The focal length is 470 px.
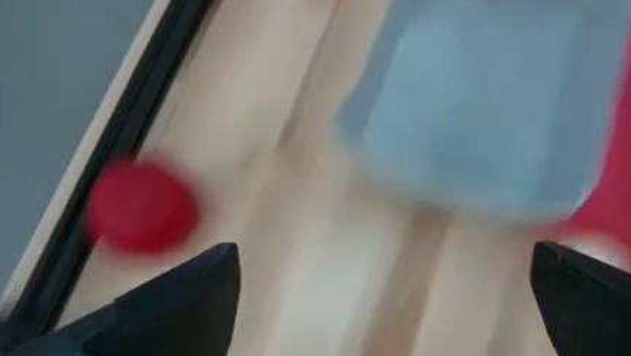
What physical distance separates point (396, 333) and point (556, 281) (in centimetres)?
21.1

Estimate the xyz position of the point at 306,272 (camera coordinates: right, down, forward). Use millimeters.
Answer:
(-5, 62, 307)

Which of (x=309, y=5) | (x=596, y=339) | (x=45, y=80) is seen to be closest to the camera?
(x=596, y=339)

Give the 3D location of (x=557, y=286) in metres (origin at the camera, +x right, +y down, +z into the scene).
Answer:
(0.049, 0.022, 0.092)

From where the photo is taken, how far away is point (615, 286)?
0.077 m

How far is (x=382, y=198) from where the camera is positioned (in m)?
0.315

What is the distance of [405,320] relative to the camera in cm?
29.1

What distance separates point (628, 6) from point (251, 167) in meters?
0.251

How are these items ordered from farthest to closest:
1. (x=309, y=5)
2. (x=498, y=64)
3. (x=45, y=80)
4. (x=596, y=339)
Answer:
(x=45, y=80), (x=309, y=5), (x=498, y=64), (x=596, y=339)

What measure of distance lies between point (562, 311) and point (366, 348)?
0.214 metres

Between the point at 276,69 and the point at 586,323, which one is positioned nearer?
the point at 586,323

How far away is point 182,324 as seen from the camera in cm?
7.9

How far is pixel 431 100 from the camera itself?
331 millimetres

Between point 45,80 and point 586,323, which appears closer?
point 586,323

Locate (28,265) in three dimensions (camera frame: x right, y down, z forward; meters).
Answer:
(-0.187, 0.057, 0.315)

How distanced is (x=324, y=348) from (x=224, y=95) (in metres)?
0.192

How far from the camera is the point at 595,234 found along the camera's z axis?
0.908 ft

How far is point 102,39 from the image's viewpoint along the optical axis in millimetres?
1416

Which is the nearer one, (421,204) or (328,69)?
(421,204)

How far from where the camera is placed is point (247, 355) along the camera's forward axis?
295mm

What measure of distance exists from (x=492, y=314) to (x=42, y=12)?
1.610 metres

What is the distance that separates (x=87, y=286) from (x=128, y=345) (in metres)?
0.289

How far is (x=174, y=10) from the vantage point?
0.360m
